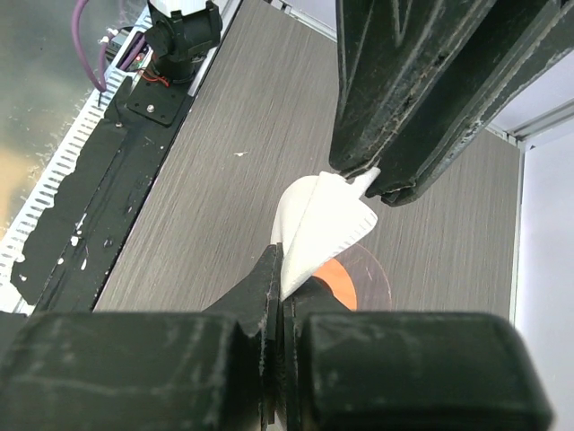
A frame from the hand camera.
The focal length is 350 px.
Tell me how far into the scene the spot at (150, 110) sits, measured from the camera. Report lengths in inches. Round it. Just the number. 21
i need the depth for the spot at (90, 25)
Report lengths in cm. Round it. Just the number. 53
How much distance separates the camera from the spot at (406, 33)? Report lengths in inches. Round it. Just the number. 4
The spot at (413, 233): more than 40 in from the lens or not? no
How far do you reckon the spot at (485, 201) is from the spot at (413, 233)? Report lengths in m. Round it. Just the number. 0.22
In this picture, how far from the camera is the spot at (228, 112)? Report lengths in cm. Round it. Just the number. 58
